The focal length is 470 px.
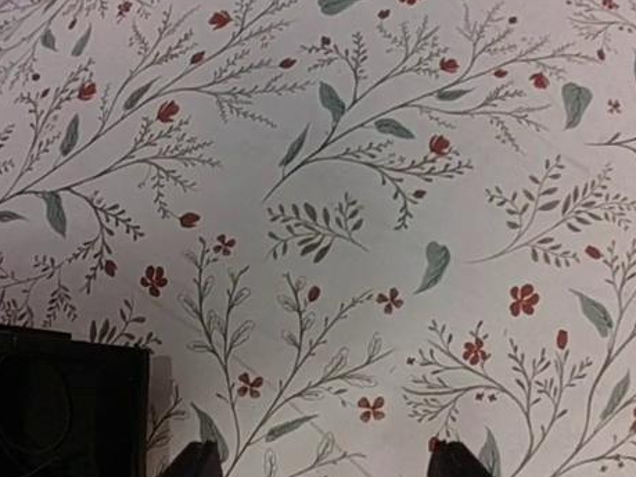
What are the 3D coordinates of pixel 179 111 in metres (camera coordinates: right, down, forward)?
(-0.086, -0.078, 0.277)

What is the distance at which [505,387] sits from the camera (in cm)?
21.3

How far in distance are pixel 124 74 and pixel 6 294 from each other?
16.9cm

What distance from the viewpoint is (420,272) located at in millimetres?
233

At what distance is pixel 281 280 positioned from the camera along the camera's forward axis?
0.796 feet

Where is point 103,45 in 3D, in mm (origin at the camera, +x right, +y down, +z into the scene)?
(-158, -141, 303)

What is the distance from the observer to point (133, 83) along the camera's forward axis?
0.289 m

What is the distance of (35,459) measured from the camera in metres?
0.235

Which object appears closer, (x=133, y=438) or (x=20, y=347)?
(x=20, y=347)

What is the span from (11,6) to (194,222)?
310mm

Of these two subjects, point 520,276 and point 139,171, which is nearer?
point 520,276

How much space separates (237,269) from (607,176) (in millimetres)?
211

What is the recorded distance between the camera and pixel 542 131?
0.789ft

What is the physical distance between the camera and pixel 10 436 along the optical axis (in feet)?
0.788

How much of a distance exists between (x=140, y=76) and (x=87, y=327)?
16.5 centimetres

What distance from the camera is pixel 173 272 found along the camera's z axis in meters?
0.253

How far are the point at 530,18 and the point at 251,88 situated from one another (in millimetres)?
183

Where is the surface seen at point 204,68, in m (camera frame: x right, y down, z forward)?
(-0.073, -0.108, 0.282)

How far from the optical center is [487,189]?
0.238 metres

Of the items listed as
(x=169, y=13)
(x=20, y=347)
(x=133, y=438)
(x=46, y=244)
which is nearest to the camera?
(x=20, y=347)

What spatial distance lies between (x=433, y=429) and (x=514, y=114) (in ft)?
0.574

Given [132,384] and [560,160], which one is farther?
[560,160]

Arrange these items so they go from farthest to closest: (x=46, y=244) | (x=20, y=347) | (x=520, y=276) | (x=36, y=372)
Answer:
(x=46, y=244)
(x=36, y=372)
(x=520, y=276)
(x=20, y=347)
